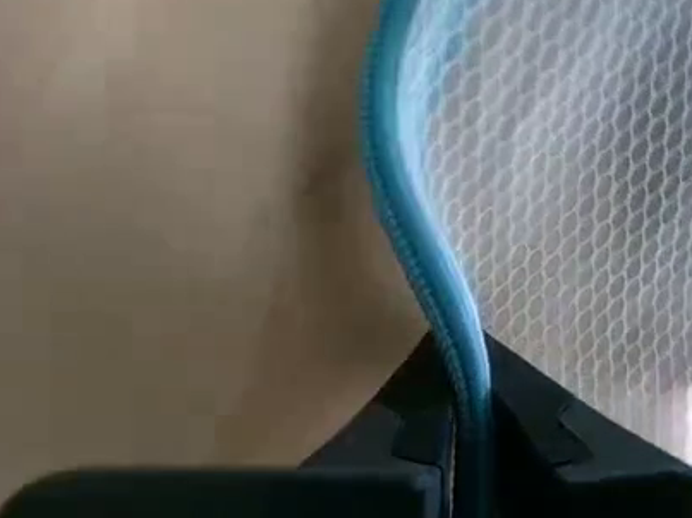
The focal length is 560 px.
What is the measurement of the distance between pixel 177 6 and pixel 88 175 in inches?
1.18

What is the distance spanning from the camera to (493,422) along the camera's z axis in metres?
0.075

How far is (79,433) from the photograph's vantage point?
90 millimetres

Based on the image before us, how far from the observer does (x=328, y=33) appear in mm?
100

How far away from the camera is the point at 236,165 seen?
0.096 m

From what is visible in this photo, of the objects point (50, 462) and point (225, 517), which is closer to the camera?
point (225, 517)

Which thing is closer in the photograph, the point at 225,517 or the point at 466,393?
the point at 225,517

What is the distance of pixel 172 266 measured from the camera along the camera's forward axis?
0.093 meters

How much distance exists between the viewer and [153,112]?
90 millimetres

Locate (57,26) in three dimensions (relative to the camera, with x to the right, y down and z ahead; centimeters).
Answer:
(-4.1, -3.3, 8.4)

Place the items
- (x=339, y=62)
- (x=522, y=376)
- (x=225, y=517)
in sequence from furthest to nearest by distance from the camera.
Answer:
(x=339, y=62)
(x=522, y=376)
(x=225, y=517)

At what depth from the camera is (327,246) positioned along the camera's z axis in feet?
0.339

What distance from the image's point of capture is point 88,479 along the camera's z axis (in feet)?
0.122

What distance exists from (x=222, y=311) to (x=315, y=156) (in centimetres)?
3.1

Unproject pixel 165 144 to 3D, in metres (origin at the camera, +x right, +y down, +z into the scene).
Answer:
(-0.028, -0.018, 0.091)

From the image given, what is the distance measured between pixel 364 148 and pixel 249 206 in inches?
0.93

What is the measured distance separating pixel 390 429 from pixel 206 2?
0.072 m

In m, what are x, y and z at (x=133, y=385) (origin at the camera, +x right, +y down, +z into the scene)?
(-0.033, 0.020, 0.092)

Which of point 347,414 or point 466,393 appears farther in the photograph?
point 347,414

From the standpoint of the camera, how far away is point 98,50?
86 mm

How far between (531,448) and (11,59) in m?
0.086

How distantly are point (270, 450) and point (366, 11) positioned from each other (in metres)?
0.082

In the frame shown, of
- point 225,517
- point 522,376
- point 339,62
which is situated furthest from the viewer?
point 339,62
